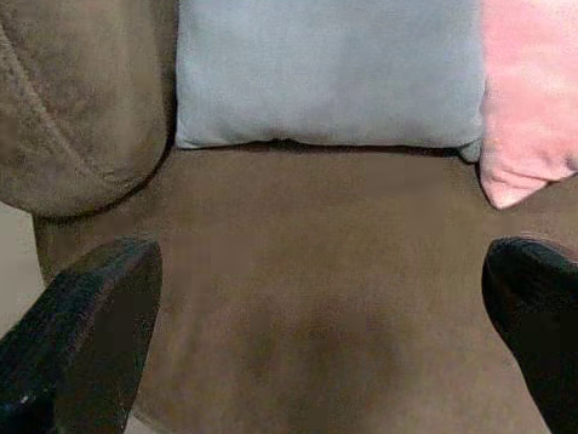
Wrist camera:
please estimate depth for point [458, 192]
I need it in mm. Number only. 376
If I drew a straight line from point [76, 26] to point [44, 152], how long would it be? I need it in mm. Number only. 87
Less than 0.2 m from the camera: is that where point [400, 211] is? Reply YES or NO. NO
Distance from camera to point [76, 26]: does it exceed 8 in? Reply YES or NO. YES
